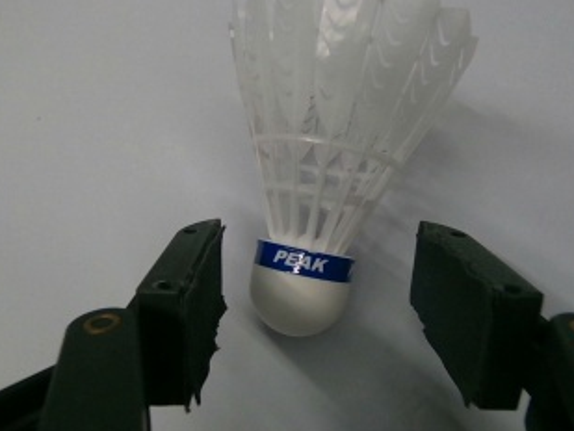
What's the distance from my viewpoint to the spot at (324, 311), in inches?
3.9 inches.
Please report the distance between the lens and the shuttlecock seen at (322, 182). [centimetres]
9.2 centimetres.
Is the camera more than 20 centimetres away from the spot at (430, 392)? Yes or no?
No.
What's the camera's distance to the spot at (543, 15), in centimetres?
13.3 centimetres.
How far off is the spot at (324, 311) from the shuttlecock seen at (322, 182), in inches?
1.2 inches.
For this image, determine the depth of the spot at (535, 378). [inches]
2.6 inches.
